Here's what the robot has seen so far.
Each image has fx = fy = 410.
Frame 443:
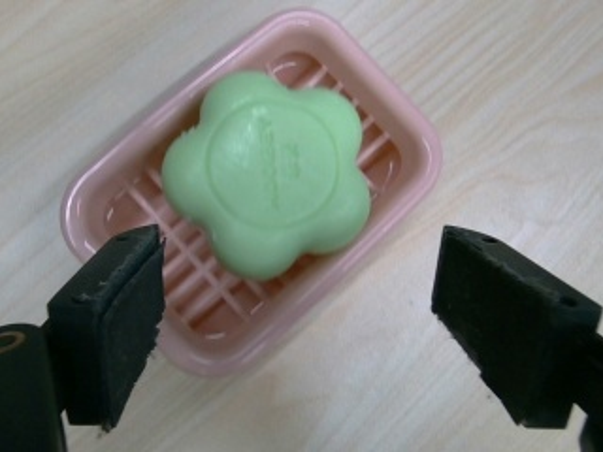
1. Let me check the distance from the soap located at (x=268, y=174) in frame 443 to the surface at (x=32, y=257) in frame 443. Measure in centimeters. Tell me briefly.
Looks like 10.6 cm.
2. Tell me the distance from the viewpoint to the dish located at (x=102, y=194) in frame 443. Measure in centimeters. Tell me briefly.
Roughly 13.5 cm.
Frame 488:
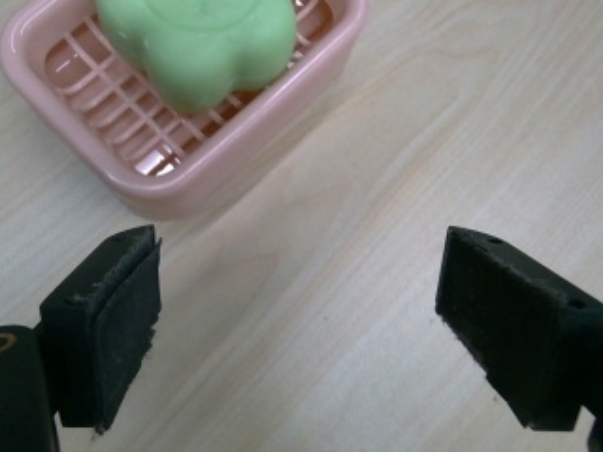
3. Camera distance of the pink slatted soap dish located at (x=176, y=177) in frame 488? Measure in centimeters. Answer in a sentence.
Its depth is about 13.1 cm.
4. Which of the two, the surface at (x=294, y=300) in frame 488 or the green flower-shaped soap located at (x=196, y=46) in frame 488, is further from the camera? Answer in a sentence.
The surface at (x=294, y=300) in frame 488 is the more distant one.
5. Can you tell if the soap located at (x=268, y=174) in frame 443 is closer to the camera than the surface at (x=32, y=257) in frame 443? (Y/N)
Y
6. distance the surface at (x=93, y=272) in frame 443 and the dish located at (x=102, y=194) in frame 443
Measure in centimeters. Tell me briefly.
About 7.3 cm apart.
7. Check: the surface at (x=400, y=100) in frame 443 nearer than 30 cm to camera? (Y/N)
Y
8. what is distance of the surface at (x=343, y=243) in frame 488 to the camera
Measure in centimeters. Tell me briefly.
Depth: 17.3 cm.
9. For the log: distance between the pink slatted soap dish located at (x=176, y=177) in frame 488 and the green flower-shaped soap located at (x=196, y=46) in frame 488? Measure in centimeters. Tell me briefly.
Estimated: 4.1 cm.
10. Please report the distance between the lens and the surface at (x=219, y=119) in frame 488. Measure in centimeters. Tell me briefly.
15.8 cm or so.
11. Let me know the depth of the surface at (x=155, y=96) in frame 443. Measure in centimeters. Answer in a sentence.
The surface at (x=155, y=96) in frame 443 sits about 16.7 cm away.
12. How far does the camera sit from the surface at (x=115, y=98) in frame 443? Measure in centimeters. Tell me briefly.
Looks like 16.4 cm.
